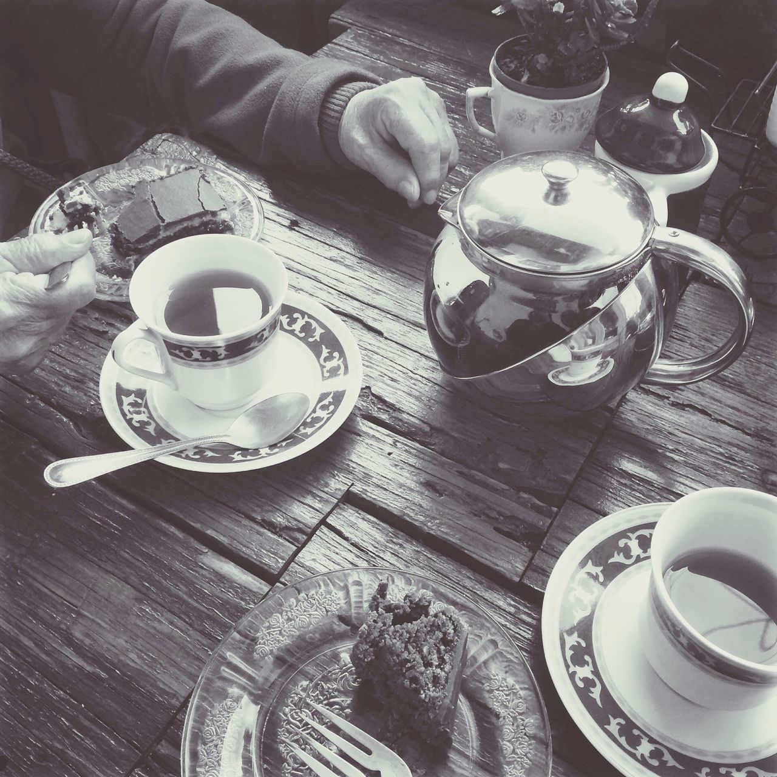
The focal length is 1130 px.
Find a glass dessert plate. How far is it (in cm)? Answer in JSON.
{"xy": [122, 193], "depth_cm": 76.3}
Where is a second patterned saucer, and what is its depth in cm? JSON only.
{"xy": [298, 369], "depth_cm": 64.8}
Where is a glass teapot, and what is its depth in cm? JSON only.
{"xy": [564, 286], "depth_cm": 54.3}
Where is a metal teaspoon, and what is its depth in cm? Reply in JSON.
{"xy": [237, 433], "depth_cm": 60.8}
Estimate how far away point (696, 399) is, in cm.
64.1
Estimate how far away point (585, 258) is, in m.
0.539
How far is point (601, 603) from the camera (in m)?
0.541
